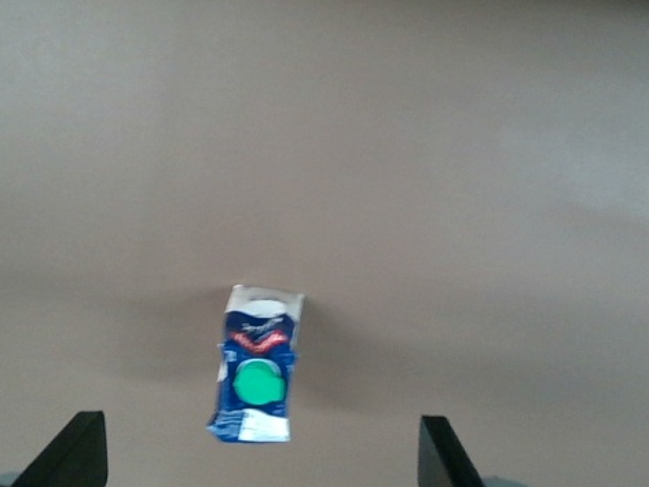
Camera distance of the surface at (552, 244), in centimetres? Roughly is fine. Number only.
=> 59
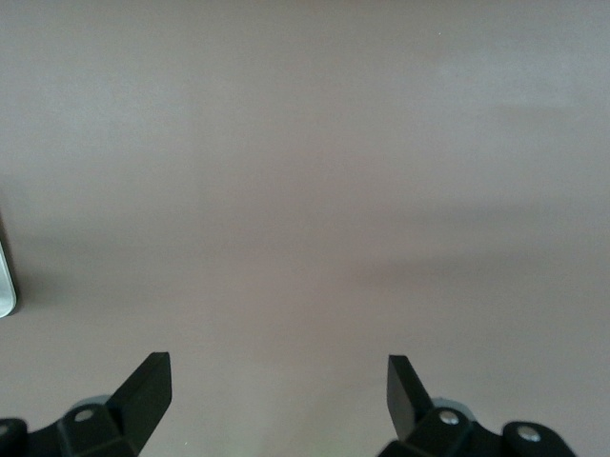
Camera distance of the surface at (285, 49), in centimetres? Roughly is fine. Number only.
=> 51
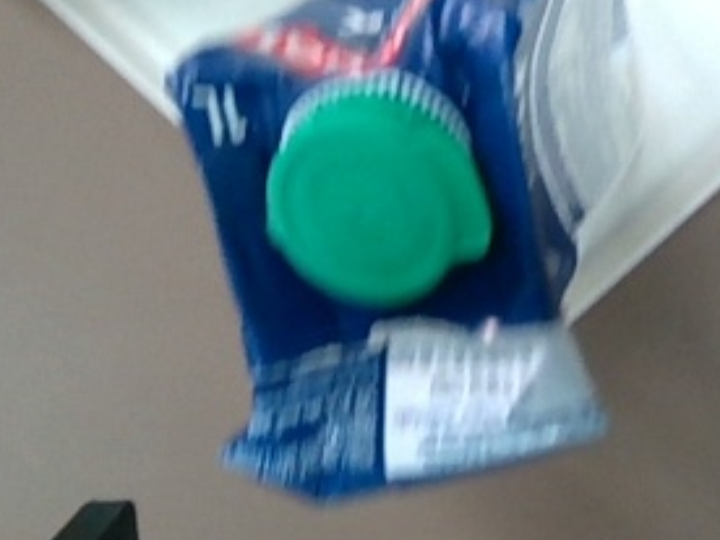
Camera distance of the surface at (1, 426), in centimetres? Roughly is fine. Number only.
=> 45
